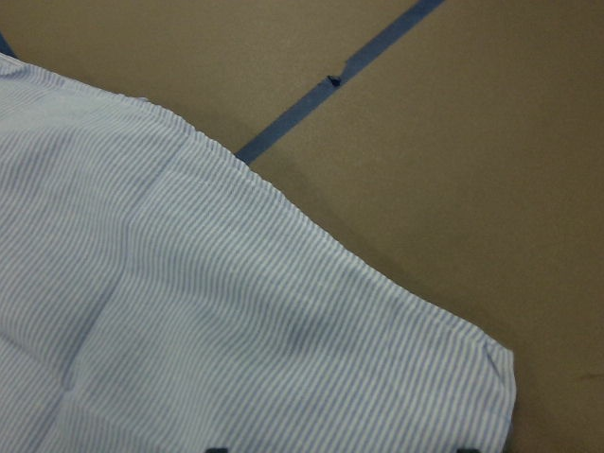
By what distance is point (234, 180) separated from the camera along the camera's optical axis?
7.60 inches

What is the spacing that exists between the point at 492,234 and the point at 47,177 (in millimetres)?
203

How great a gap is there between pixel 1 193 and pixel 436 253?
0.202 meters

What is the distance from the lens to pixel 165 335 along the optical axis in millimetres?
179

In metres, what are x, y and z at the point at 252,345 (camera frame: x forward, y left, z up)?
(0.168, 0.019, -0.046)

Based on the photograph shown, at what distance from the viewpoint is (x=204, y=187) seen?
0.193m

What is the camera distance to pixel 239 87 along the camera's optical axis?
23.1cm

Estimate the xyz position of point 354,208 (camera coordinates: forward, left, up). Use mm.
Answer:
(193, -23, 8)

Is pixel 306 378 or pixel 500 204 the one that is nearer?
pixel 306 378

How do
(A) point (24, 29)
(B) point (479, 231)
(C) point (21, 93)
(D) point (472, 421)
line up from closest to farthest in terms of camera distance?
(D) point (472, 421) → (B) point (479, 231) → (C) point (21, 93) → (A) point (24, 29)

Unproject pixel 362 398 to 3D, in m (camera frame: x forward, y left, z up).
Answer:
(0.155, -0.021, -0.061)

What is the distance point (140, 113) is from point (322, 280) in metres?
0.124

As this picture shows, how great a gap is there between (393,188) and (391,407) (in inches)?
3.52

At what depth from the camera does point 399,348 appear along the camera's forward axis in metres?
0.161

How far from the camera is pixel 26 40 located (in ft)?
0.923

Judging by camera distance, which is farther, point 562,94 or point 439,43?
point 439,43

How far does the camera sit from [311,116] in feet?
0.698

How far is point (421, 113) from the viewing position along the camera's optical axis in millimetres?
201

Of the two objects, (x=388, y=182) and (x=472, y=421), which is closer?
(x=472, y=421)

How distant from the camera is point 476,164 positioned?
188 mm

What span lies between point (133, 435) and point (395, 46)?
0.208 meters

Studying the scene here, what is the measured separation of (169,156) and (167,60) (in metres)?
0.081

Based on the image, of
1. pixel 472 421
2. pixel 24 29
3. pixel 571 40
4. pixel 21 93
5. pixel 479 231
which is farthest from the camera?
pixel 24 29
